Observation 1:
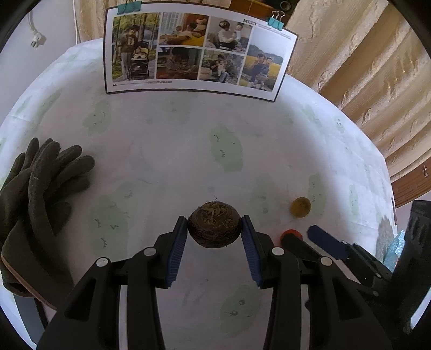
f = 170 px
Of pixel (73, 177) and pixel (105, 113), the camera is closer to pixel (73, 177).
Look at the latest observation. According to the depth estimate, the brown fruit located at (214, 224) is 11 cm from the camera.
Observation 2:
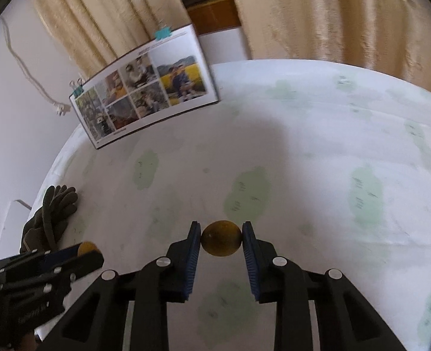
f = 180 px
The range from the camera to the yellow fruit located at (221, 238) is 12 cm.
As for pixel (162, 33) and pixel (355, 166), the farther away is pixel (162, 33).
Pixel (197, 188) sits 20 cm from the camera.
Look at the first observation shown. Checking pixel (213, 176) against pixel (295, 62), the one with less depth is pixel (213, 176).
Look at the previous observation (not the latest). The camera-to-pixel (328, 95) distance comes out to 49 cm.
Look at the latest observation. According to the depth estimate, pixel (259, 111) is 24 cm from the camera.
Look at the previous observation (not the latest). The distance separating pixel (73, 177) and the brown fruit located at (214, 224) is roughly 15 cm.
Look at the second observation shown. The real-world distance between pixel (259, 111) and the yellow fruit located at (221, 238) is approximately 19 cm.
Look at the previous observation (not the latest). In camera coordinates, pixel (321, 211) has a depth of 20 cm.
